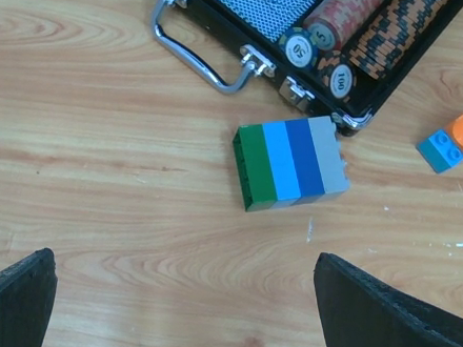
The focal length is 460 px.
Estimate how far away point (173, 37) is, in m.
0.408
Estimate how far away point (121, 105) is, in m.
0.391
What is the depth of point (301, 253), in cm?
37.3
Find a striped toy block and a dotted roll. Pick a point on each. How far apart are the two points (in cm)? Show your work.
Striped toy block: pixel (290, 165), depth ≈ 35.6 cm
Dotted roll: pixel (405, 16), depth ≈ 38.5 cm
Difference across the image ≈ 16.8 cm
Depth difference = 38.5 − 35.6 = 2.9 cm
Distance = √(difference across the image² + depth difference²) = √(16.8² + 2.9²) = 17.0 cm
